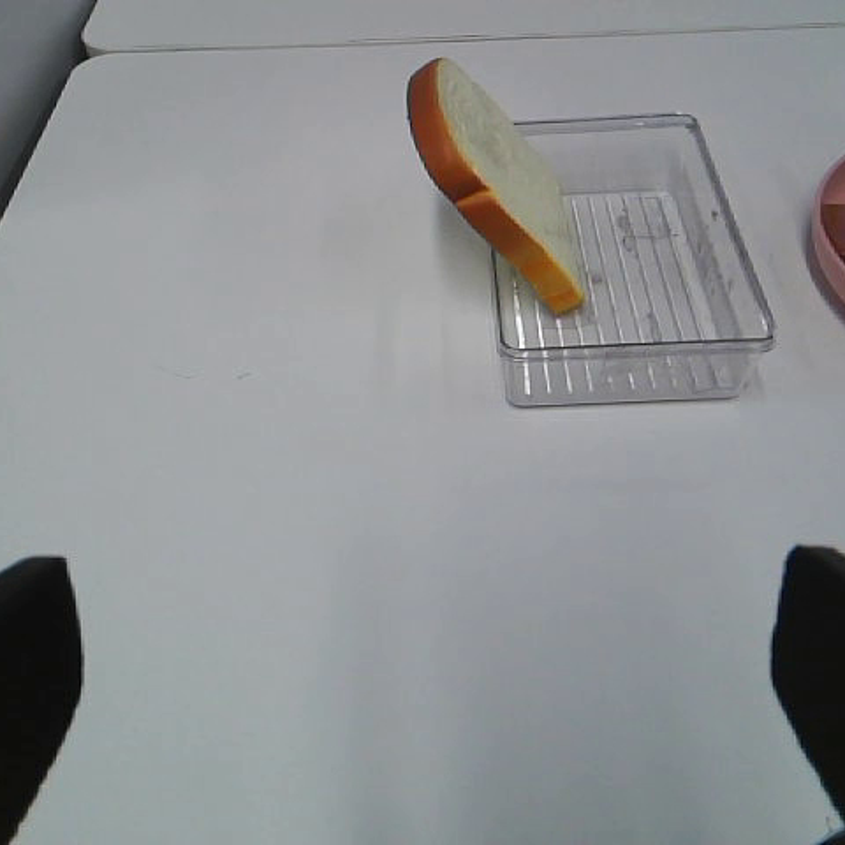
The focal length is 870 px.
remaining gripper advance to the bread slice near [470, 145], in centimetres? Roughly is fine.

35 cm

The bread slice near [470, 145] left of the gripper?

No

